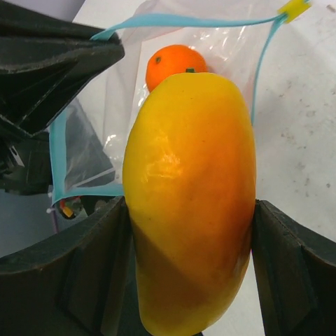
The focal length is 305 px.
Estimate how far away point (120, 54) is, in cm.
18.9
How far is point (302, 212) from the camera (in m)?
0.312
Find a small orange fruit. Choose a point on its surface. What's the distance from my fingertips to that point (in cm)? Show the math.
Where the fingertips would meet: at (191, 204), depth ≈ 14.9 cm
Small orange fruit: at (175, 64), depth ≈ 33.9 cm
Ahead = object depth - fingertip depth = 33.9 - 14.9 = 19.0 cm
Right of the fingertips ≈ -2.2 cm
Down from the fingertips ≈ -13.3 cm
Straight-line distance = √(ahead² + right² + down²) = √(19.0² + (-2.2)² + (-13.3)²) = 23.3 cm
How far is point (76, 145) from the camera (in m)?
0.513
